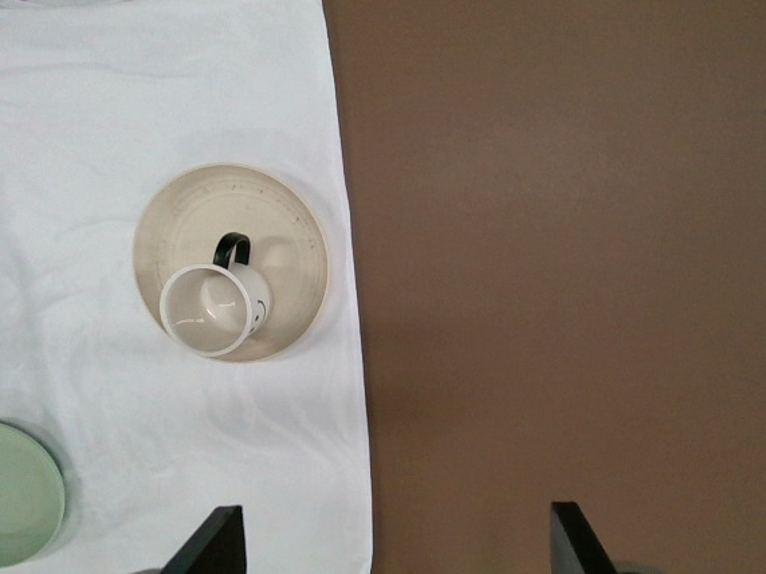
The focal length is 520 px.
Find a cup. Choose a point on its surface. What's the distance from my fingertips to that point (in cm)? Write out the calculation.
Where the fingertips would meet: at (398, 512), depth ≈ 16.4 cm
Cup: at (216, 302), depth ≈ 60.5 cm
Forward = object depth − fingertip depth = 60.5 − 16.4 = 44.1 cm
Right of the fingertips ≈ -24.2 cm
Down from the fingertips ≈ -8.5 cm
Total distance = √(forward² + right² + down²) = √(44.1² + (-24.2)² + (-8.5)²) = 51.0 cm
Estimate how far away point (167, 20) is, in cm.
56.2
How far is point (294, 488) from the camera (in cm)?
64.9
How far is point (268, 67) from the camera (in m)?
0.567
